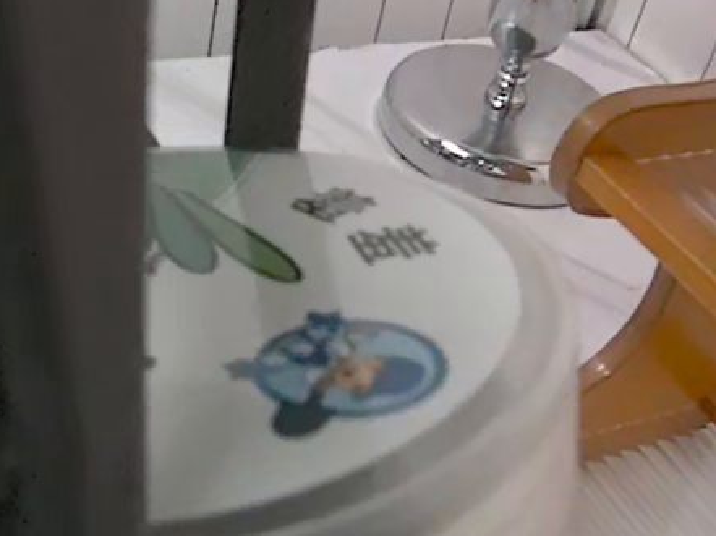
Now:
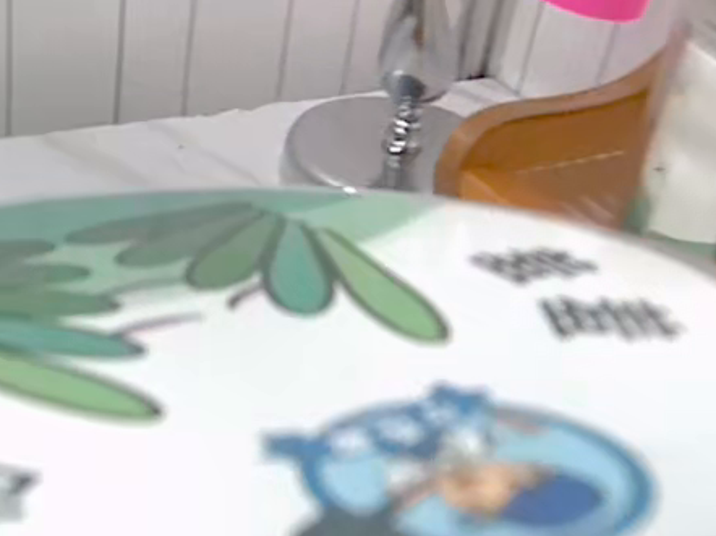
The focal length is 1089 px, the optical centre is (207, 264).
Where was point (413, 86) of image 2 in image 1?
[523, 39]
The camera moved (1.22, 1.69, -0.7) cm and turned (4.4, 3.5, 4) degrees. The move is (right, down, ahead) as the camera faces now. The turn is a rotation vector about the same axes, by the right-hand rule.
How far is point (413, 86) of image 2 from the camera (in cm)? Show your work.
Match in image 1: (523, 39)
Lens distortion: small, but non-square pixels can throw off triangulation
Depth by eye ~ 66.5 cm
